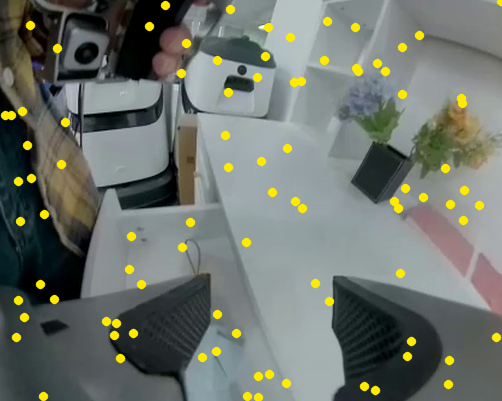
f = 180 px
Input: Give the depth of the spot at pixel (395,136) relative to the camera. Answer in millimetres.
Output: 474
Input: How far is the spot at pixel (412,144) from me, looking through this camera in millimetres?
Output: 424
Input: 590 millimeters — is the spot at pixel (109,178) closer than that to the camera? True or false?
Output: false
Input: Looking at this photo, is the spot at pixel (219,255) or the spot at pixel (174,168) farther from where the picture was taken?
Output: spot at pixel (174,168)
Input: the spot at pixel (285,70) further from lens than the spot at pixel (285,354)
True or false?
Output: true
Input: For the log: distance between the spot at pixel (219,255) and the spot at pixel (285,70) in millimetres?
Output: 1235
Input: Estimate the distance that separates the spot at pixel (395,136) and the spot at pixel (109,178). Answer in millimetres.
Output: 1335
